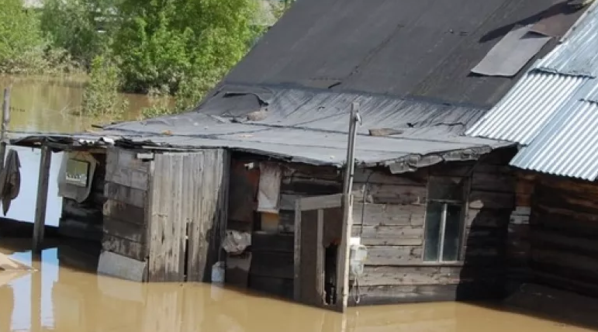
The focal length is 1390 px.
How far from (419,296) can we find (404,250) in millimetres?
741

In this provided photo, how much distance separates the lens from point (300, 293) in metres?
19.0

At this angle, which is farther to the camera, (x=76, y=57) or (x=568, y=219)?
(x=76, y=57)

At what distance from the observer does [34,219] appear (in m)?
24.1

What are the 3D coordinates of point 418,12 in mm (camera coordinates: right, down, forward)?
(2140, -2738, 24974)

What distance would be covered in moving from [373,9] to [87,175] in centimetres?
680

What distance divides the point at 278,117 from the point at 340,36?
2.61m

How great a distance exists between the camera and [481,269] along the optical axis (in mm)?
20007

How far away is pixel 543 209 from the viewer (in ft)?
65.9

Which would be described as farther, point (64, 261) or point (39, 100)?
point (39, 100)

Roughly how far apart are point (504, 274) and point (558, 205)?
1.31 m

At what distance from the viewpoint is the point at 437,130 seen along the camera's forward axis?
21.0 metres

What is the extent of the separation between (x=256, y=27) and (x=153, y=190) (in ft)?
131

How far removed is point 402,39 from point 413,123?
10.4 ft

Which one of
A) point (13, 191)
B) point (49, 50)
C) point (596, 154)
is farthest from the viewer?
point (49, 50)

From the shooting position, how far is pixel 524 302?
1985cm

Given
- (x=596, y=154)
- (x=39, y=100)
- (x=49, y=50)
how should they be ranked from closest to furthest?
1. (x=596, y=154)
2. (x=39, y=100)
3. (x=49, y=50)

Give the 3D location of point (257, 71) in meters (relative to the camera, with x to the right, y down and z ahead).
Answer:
(-0.76, -1.73, 25.69)

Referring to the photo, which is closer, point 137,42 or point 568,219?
point 568,219

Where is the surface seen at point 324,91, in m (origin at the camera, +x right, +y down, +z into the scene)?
(0.44, -1.28, 23.90)

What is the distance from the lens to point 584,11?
2214 cm

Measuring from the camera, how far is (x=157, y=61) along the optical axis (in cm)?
5252

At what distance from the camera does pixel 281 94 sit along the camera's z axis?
24456 mm
